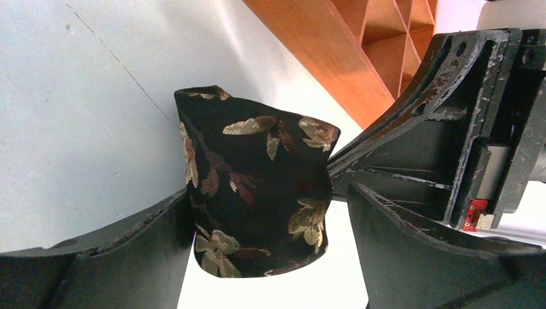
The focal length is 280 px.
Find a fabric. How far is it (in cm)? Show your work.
Location: (258, 147)
Endpoints: (255, 101), (277, 273)
Apparent size = √((277 - 255)² + (273 - 101)²) = 173 px
Physical size ≈ 7.4 cm
Depth = focal length × physical size / apparent size = 280 × 7.4 / 173 = 12.0 cm
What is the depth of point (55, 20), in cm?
10.7
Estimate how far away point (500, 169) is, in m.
0.131
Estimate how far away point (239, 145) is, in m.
0.114
